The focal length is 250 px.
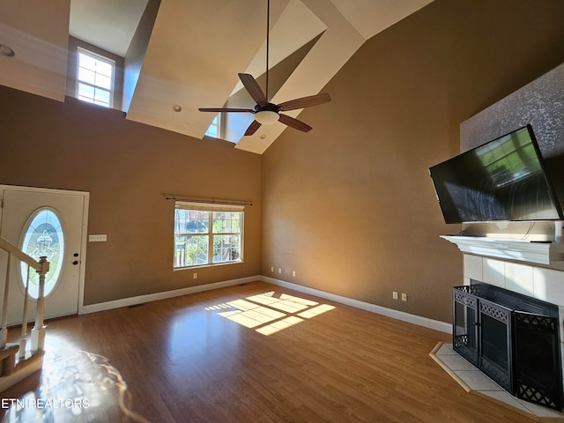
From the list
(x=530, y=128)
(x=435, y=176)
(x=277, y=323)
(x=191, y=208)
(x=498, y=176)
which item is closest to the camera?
(x=530, y=128)

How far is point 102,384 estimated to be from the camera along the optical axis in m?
2.31

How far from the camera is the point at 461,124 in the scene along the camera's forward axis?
10.7ft

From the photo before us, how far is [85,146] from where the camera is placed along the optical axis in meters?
4.14

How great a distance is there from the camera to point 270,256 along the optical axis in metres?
6.32

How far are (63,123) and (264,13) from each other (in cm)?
359

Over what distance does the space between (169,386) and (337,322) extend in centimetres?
243

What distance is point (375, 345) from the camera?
3109 mm

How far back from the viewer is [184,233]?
5340 millimetres

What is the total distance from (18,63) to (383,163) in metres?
5.55

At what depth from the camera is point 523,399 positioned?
2.13 m

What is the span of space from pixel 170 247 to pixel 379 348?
4151 millimetres

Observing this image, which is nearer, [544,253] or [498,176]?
[544,253]

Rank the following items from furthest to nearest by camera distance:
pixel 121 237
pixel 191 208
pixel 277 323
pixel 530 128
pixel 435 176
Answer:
pixel 191 208 > pixel 121 237 > pixel 277 323 > pixel 435 176 > pixel 530 128

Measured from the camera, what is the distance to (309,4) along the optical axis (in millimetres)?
3605

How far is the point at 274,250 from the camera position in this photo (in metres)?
6.19

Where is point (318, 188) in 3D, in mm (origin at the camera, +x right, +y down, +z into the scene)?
(775, -495, 5215)

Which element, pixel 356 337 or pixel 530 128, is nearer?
pixel 530 128

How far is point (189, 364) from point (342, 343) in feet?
6.06

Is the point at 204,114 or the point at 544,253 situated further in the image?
the point at 204,114

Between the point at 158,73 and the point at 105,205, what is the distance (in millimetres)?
2418

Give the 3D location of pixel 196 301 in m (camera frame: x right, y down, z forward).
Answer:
(-1.67, 1.75, 4.77)

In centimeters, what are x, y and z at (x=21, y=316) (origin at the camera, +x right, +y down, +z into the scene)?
(-384, 155, 363)
